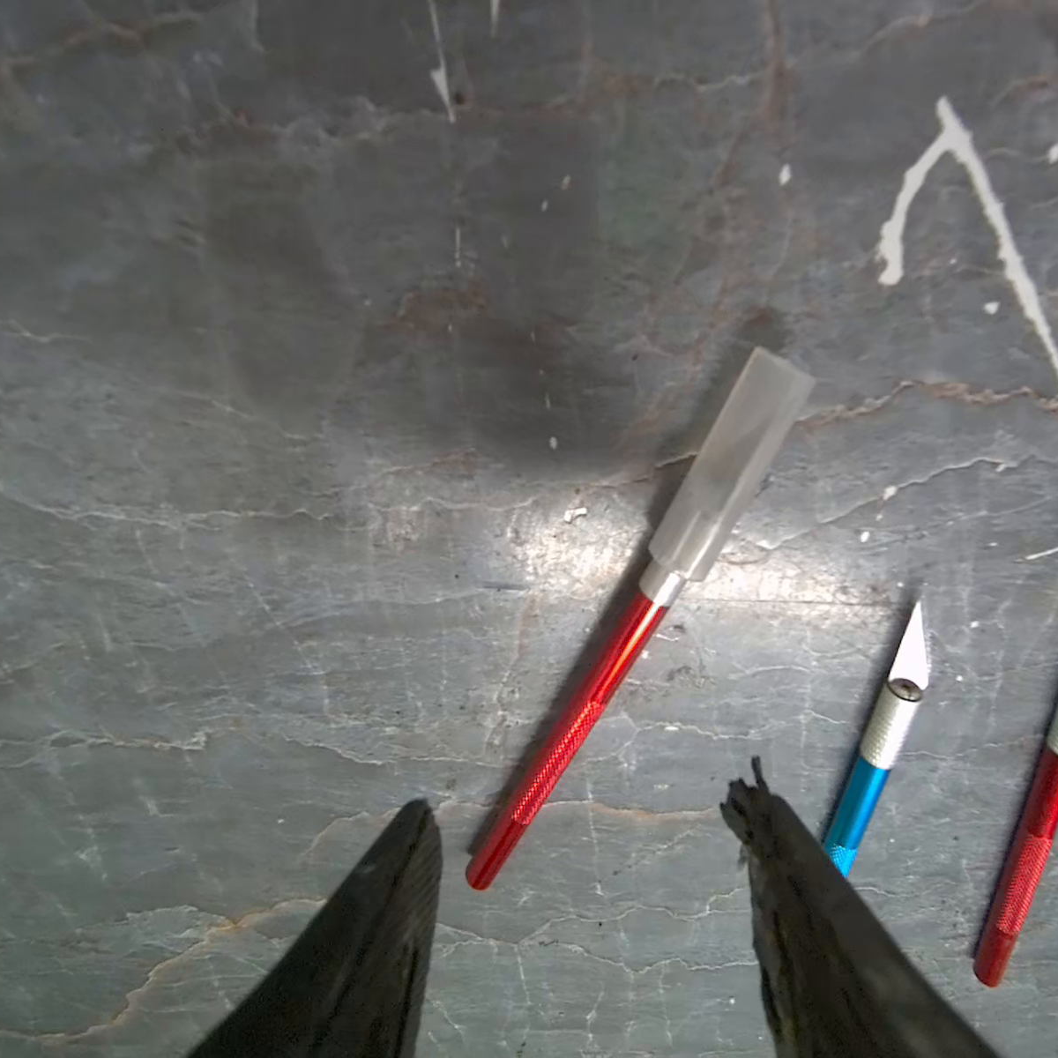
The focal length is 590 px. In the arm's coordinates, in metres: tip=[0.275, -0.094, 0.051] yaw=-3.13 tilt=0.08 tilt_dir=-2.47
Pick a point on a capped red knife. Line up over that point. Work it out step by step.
Capped red knife: pixel (574, 723)
Going straight down, the gripper lands at: (584, 693)
Offset right in the image ≈ -0.002 m
Offset up in the image ≈ -0.008 m
Image right, in the arm's axes = (cos(yaw), sin(yaw)) = (cos(-3.13), sin(-3.13)) = (-1.000, -0.012)
Image up, in the arm's axes = (-sin(yaw), cos(yaw)) = (0.012, -1.000)
Move = offset right * image right + offset up * image up = -0.002 * (-1.000, -0.012) + (-0.008) * (0.012, -1.000) = (0.002, 0.008) m
Target = tip + move = (0.275, -0.094) + (0.002, 0.008) = (0.277, -0.086) m
Distance to move = sqrt(0.002^2 + 0.008^2) = 0.008 m
Already lined up (within 0.02 m)? 0.008 < 0.02, so yes
